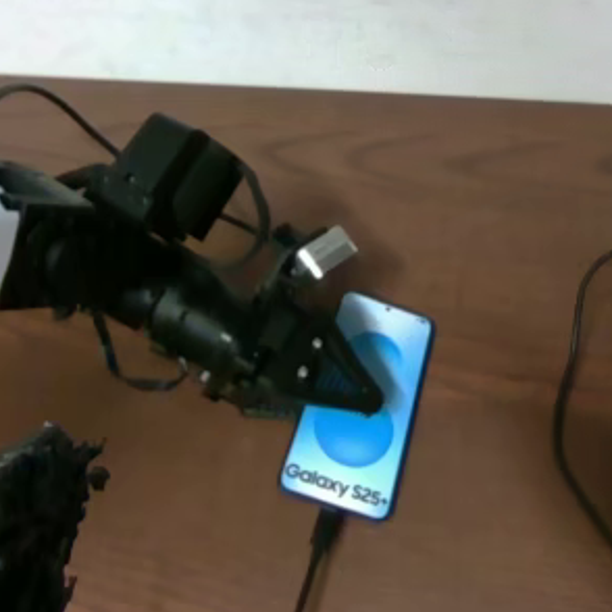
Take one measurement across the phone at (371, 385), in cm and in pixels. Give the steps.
True span ≈ 15.2 cm
Endpoints: (332, 504), (397, 309)
Span in pixels = √((397 − 332)² + (504 − 309)²) = 206 px
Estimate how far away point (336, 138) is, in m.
0.686
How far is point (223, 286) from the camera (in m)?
0.410
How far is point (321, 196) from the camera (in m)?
0.632
